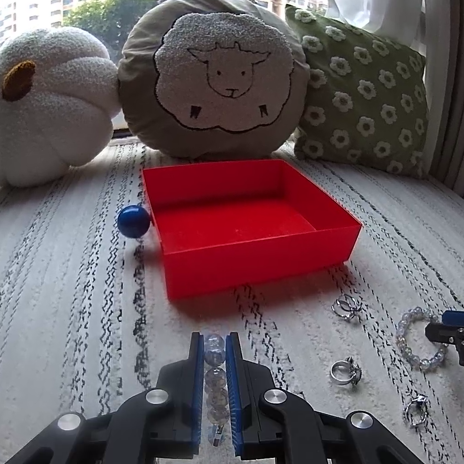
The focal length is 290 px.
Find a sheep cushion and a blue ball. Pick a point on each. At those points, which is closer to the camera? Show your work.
Sheep cushion: pixel (213, 72), depth ≈ 38.1 cm
Blue ball: pixel (133, 220), depth ≈ 26.7 cm
Depths: 26.7 < 38.1
Closer to the camera: blue ball
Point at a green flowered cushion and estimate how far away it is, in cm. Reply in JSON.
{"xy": [365, 114], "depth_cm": 46.2}
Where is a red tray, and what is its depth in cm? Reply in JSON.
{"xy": [231, 222], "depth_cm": 33.6}
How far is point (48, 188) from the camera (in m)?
0.421
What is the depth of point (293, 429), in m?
0.064
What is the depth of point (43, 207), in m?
0.371
